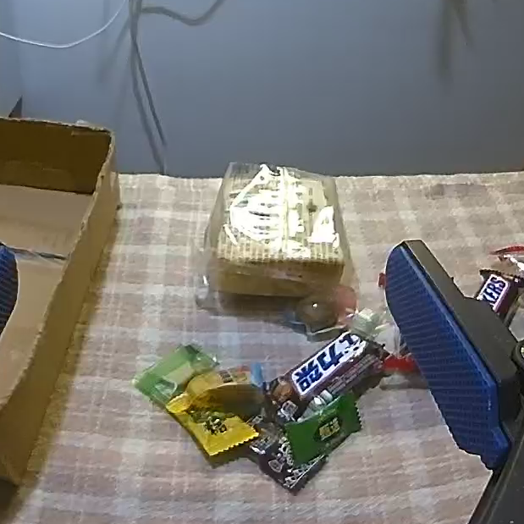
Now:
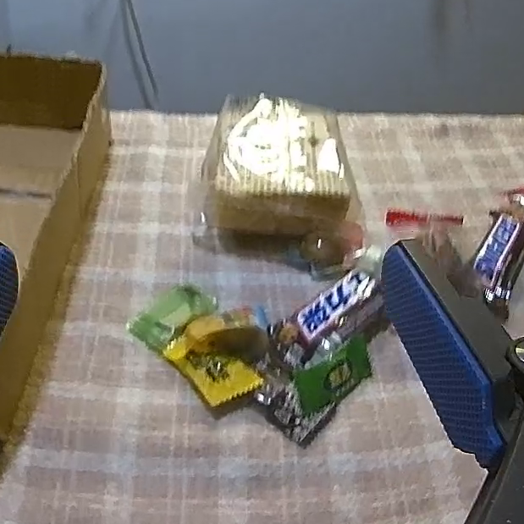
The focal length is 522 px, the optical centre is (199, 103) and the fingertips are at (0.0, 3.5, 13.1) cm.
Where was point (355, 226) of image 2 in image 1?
[349, 289]
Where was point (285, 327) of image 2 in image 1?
[280, 384]
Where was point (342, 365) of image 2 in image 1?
[332, 419]
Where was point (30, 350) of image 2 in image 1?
[42, 400]
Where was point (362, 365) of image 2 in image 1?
[351, 419]
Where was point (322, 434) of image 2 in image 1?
[312, 482]
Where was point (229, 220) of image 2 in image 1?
[230, 284]
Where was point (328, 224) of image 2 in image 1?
[322, 288]
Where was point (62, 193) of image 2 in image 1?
[74, 255]
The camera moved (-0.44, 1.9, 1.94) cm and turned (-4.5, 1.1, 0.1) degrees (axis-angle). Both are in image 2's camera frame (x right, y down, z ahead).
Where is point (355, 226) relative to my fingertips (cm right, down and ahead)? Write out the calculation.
Same point in image 1: (349, 289)
Lens distortion: too large to triangulate
Estimated depth ≈ 30.3 cm
Right of the camera ≈ 9.5 cm
Down from the camera ≈ 7.5 cm
From the fingertips = (right, down, depth) - fingertips = (9.5, 7.5, 30.3) - (0.0, 3.5, 13.1) = (9.5, 4.0, 17.2) cm
Between the fingers? no
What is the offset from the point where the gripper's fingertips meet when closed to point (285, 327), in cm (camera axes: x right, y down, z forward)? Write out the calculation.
Same point in image 1: (280, 384)
Lens distortion: too large to triangulate
Estimated depth ≈ 24.6 cm
Right of the camera ≈ 4.4 cm
Down from the camera ≈ 11.4 cm
From the fingertips = (right, down, depth) - fingertips = (4.4, 11.4, 24.6) - (0.0, 3.5, 13.1) = (4.4, 7.9, 11.5) cm
Between the fingers? no
